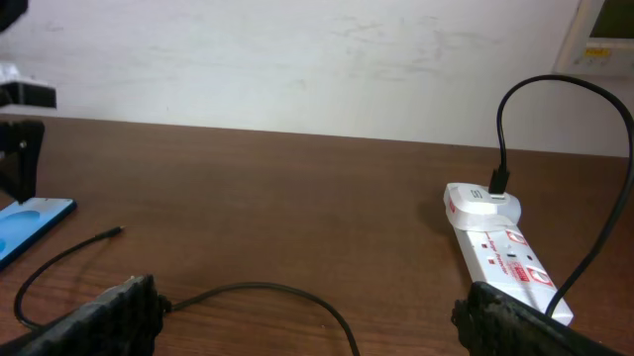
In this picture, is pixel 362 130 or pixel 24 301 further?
pixel 362 130

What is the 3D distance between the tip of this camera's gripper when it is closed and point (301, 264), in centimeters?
24.4

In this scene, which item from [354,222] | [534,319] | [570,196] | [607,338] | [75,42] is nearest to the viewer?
[534,319]

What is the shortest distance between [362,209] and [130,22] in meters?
0.521

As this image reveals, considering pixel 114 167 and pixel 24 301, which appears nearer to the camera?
pixel 24 301

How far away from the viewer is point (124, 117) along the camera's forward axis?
2.156 feet

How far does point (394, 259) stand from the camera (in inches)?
13.48

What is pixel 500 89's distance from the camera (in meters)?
0.549

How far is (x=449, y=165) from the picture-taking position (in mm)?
536

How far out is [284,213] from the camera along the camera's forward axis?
40.8 centimetres

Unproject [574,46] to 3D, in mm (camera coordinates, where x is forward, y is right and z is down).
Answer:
(490, 400, -200)

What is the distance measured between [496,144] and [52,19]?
2.778 ft

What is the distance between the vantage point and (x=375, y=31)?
0.526m

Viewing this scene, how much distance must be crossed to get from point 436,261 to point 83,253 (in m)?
0.373

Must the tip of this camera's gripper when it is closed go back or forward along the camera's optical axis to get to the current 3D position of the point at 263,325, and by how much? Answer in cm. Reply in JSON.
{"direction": "forward", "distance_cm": 17.5}

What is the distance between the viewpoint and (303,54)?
0.558 meters

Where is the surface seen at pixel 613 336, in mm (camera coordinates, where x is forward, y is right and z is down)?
(271, 253, 136)

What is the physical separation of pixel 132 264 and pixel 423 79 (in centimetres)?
51.1

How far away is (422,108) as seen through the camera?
58.1cm

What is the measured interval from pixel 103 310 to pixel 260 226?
12.35 inches

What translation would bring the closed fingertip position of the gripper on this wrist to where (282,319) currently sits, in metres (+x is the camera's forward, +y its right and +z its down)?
(0.180, -0.027, 0.088)

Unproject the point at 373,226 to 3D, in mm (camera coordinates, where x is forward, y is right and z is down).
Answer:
(390, 72, 61)

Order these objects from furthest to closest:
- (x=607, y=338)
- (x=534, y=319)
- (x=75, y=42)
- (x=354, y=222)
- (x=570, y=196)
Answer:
1. (x=75, y=42)
2. (x=570, y=196)
3. (x=354, y=222)
4. (x=607, y=338)
5. (x=534, y=319)

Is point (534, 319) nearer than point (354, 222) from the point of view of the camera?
Yes

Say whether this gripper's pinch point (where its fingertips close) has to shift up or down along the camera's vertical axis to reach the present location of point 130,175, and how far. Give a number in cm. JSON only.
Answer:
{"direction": "up", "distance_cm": 3.7}

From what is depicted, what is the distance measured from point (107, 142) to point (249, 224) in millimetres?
366

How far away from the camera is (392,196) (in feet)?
1.472
